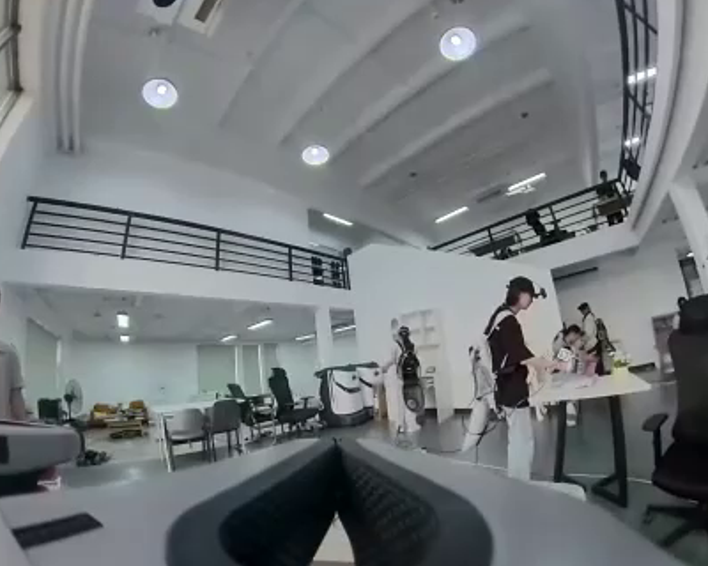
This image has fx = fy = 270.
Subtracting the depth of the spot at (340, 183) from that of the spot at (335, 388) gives -260 cm.
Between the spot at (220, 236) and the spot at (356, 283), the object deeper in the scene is the spot at (356, 283).
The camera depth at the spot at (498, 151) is 595 cm.
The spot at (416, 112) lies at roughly 508 cm from the camera.
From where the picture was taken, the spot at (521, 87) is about 425 cm away.
